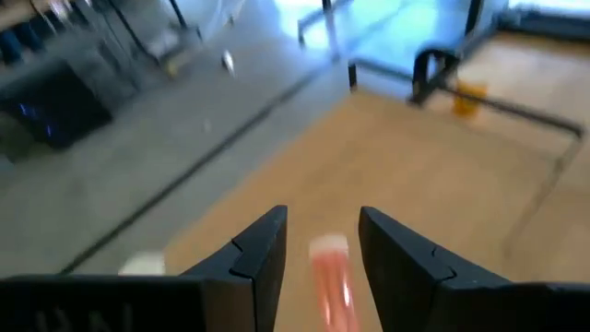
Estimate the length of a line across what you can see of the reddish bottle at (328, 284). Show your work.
Real size ≈ 2.5 cm
Endpoints: (315, 286), (351, 282)
Size in pixels = √((351 − 315)² + (286 − 282)²) = 36 px
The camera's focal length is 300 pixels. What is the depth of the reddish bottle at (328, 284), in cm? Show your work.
Distance from the camera = focal length × real size ÷ size in pixels = 300 × 2.5 ÷ 36 = 20.8 cm
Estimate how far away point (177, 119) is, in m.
2.207
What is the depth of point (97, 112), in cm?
232.6
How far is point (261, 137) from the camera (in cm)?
185.1
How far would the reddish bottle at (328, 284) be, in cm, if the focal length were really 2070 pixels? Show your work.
Distance from the camera = focal length × real size ÷ size in pixels = 2070 × 2.5 ÷ 36 = 143.8 cm
